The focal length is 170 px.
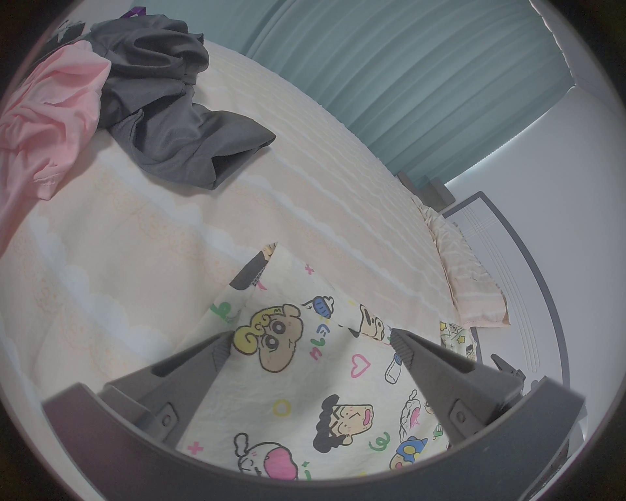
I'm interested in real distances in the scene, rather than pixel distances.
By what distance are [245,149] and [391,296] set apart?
0.241 meters

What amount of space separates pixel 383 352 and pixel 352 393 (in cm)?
5.9

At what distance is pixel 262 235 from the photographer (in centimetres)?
13.1

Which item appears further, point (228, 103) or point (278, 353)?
point (228, 103)

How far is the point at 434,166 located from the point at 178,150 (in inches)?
65.24

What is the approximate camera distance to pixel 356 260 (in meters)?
0.198

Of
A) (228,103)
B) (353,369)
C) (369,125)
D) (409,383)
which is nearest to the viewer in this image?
(353,369)

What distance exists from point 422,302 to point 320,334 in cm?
25.9

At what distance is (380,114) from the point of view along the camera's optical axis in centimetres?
89.4

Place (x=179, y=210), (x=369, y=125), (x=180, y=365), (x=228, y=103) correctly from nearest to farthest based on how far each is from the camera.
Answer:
1. (x=180, y=365)
2. (x=179, y=210)
3. (x=228, y=103)
4. (x=369, y=125)

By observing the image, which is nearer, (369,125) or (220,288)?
(220,288)

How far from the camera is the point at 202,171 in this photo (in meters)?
0.097

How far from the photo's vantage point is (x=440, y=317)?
32.1 centimetres

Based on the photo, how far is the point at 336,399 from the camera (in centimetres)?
9.8

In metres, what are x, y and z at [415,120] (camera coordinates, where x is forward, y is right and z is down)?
(0.877, 0.714, -0.902)

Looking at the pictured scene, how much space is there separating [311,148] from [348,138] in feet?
1.407

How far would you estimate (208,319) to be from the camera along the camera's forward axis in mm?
79

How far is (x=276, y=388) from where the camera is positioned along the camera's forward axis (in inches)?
3.07

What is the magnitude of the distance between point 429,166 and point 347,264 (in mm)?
1529

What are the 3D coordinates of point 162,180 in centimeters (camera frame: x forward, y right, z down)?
(9.4, -11.1, -5.2)

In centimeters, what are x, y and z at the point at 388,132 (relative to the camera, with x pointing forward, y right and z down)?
(98.4, 53.5, -83.3)

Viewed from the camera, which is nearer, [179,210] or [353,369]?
[179,210]

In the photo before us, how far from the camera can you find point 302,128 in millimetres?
324
